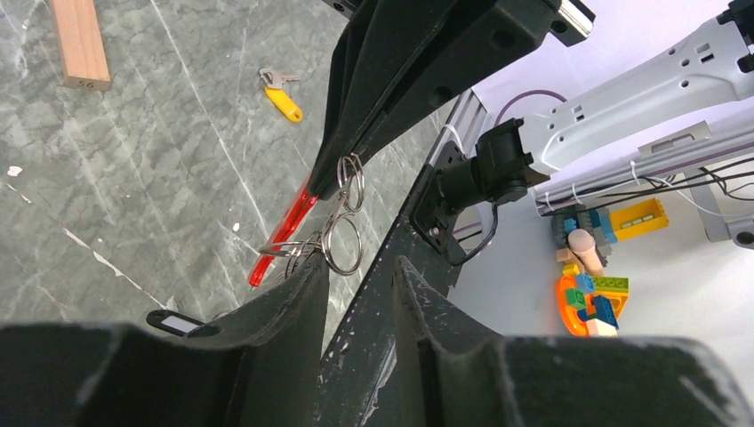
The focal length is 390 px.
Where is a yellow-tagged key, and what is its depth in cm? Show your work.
Location: (278, 97)
Edges: (268, 86), (300, 119)
Span in pixels = √((300 - 268)² + (119 - 86)²) = 46 px
Real span ≈ 4.6 cm
Depth = focal length × real span / span in pixels = 390 × 4.6 / 46 = 39.0 cm
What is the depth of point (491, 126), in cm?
76.0
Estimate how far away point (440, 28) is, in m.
0.130
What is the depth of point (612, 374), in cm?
3.2
